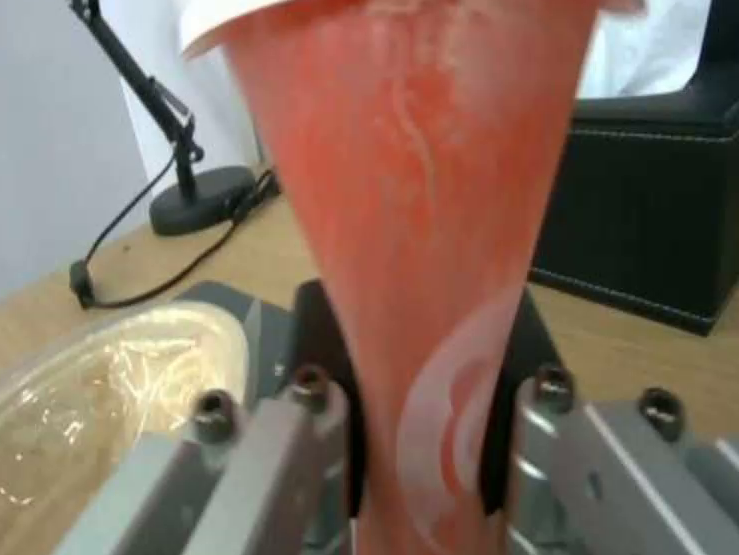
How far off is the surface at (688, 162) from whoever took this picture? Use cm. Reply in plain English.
Depth: 26.5 cm.

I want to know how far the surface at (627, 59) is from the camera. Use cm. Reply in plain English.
About 33.2 cm from the camera.

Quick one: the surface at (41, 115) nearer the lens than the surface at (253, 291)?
nope

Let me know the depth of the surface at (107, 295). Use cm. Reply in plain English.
About 44.7 cm.

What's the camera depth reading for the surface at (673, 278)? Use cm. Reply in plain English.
Estimated at 28.8 cm.

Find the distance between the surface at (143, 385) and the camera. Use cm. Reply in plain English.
That's 24.2 cm.

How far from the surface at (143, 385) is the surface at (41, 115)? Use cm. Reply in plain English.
Around 87.6 cm.

